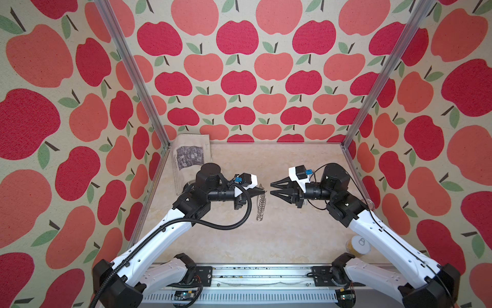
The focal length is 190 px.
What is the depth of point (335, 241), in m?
0.843
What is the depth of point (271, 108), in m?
1.089
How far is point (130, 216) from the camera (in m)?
0.884
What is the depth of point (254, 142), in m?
1.278
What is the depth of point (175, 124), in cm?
118.2
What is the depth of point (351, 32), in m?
0.807
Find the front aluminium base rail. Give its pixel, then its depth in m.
(217, 286), 0.734 m
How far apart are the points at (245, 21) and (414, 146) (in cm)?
86.3
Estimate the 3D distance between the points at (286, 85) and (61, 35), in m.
0.879
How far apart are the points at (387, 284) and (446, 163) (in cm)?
46.1
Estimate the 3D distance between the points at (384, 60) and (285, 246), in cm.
96.8
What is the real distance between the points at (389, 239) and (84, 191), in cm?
92.8
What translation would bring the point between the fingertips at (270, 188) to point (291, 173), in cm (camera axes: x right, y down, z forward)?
4.8, -5.5, -8.8
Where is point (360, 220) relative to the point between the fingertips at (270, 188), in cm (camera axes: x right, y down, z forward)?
22.0, 6.5, -13.4
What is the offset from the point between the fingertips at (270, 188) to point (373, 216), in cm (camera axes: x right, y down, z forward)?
25.8, 5.6, -12.8
